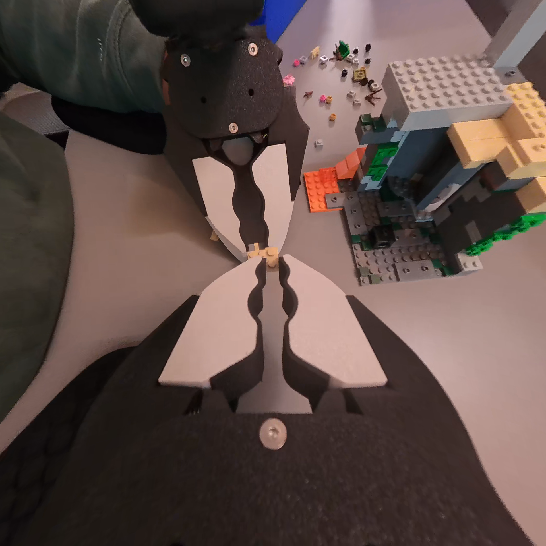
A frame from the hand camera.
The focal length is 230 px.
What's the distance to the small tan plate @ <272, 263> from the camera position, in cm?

The depth is 14.4cm.

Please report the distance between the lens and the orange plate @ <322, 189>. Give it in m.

About 0.235m from the camera.

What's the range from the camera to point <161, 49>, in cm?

It's roughly 18.7cm from the lens.

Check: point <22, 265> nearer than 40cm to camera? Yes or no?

yes

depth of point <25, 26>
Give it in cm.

21.0cm from the camera.

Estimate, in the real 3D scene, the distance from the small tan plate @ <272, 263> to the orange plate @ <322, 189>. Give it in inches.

They're about 5.2in apart.

